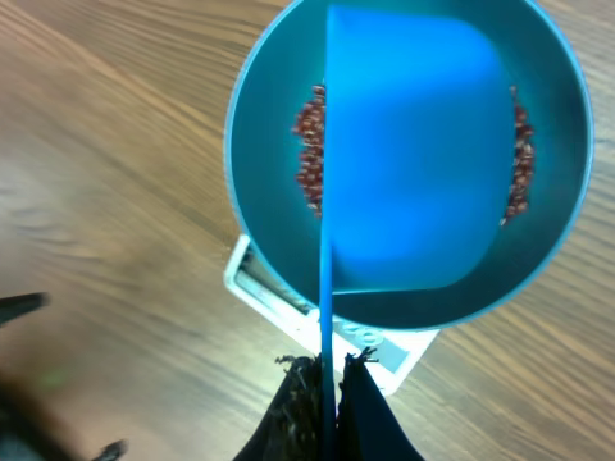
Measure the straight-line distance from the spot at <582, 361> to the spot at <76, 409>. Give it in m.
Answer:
0.455 m
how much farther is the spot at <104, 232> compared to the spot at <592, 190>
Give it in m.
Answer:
0.150 m
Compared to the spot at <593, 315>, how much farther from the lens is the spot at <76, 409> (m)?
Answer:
0.186 m
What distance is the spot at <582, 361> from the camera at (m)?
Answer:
0.253 m
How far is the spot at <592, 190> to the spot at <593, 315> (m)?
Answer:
0.079 m
